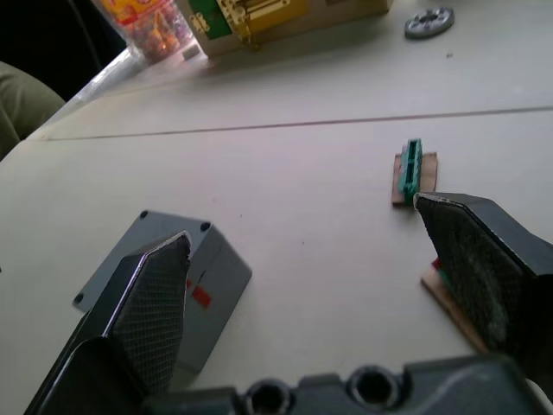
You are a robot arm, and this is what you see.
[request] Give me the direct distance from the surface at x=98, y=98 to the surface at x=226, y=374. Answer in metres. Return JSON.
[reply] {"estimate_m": 0.618}
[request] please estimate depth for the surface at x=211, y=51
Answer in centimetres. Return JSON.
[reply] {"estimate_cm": 52.3}
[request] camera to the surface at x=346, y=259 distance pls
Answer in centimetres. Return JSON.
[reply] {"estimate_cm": 20.0}
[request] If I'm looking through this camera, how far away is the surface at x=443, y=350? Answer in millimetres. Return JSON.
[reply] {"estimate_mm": 152}
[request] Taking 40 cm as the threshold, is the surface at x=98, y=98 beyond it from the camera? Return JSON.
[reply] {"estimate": true}
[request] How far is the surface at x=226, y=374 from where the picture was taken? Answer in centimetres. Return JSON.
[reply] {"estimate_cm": 17.7}
